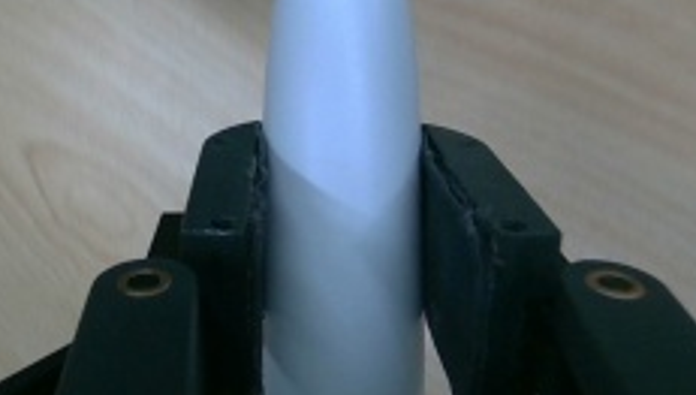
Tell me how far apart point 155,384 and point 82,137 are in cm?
15.5

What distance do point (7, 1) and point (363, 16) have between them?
17.2cm

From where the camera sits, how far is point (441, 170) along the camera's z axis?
9.3 cm

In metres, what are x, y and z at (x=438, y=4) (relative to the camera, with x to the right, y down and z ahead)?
(0.028, -0.061, 0.205)

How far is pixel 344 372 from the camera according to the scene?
9.0 centimetres

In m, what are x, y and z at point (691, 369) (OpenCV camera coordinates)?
(0.029, 0.015, 0.061)

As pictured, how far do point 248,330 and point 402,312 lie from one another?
2.5 centimetres

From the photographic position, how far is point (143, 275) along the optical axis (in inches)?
2.79

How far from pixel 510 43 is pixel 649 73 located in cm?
4.0

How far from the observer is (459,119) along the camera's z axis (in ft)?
0.633

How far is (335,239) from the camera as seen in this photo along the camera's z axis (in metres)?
0.090

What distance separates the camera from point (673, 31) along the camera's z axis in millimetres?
201

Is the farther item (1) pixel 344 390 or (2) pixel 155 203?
(2) pixel 155 203

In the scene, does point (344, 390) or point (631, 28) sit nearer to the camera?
point (344, 390)

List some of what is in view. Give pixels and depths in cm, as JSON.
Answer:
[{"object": "white toothbrush", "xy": [338, 227], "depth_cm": 9.0}]

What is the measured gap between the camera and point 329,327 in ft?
0.296

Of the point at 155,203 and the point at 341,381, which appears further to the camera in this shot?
the point at 155,203

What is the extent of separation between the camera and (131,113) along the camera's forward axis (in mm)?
195
